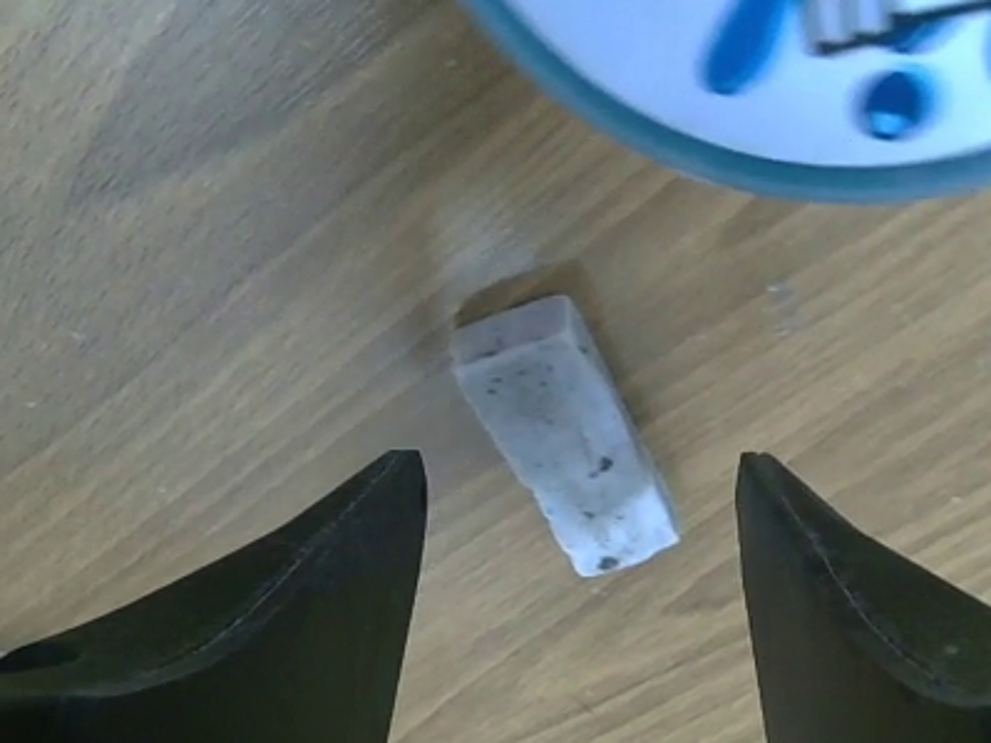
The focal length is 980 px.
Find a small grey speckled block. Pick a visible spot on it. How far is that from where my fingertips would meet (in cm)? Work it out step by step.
Where the fingertips would meet: at (578, 472), depth ≈ 14.9 cm
Small grey speckled block: at (527, 364), depth ≈ 15.0 cm
Forward = object depth - fingertip depth = 15.0 - 14.9 = 0.1 cm
Right of the fingertips ≈ -0.8 cm
Down from the fingertips ≈ -1.7 cm
Straight-line distance = √(forward² + right² + down²) = √(0.1² + (-0.8)² + (-1.7)²) = 1.9 cm
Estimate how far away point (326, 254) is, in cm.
14.8
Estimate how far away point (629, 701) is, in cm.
22.7
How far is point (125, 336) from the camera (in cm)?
15.5
